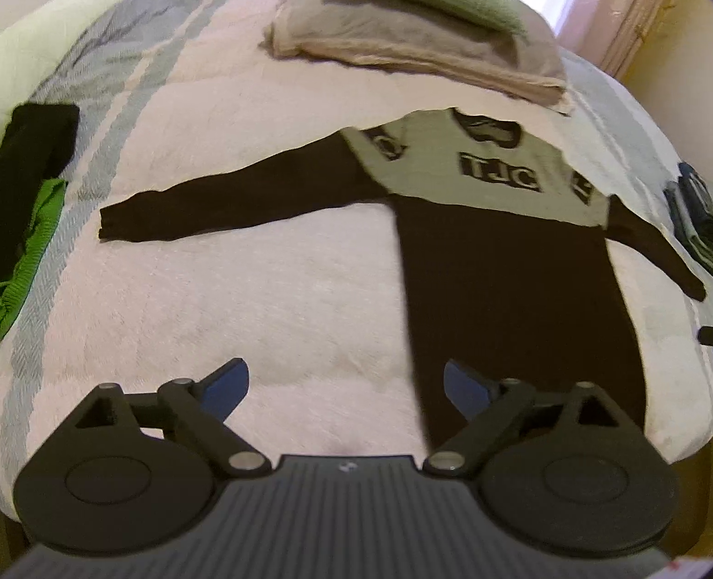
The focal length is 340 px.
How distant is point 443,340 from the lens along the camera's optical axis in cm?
35.7

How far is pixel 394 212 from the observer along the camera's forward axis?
436 millimetres

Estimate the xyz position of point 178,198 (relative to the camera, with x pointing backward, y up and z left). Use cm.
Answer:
(-40.2, 12.1, 23.6)

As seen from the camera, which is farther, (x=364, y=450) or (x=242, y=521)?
(x=364, y=450)

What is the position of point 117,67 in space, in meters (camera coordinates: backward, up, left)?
(-0.520, 0.517, 0.553)

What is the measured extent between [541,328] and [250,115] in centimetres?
54.2

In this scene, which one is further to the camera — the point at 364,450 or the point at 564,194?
the point at 564,194

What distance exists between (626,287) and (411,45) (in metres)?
0.63

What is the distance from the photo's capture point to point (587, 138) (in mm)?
669

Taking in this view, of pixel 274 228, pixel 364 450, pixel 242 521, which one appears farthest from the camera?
pixel 274 228

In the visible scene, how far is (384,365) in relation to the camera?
33.8 cm

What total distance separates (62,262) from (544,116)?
3.226 feet

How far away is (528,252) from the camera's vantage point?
438mm

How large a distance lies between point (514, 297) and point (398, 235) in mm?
166

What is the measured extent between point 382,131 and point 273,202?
227 mm

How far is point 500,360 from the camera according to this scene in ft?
1.17

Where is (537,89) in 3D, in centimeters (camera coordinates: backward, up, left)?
(-63.5, 48.0, -43.2)

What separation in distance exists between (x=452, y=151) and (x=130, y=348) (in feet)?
1.74

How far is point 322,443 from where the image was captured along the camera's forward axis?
0.29 m

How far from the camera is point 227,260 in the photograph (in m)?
0.37

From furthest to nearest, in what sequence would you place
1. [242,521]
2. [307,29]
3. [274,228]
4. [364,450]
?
[307,29]
[274,228]
[364,450]
[242,521]

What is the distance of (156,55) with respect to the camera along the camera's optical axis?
0.56 meters
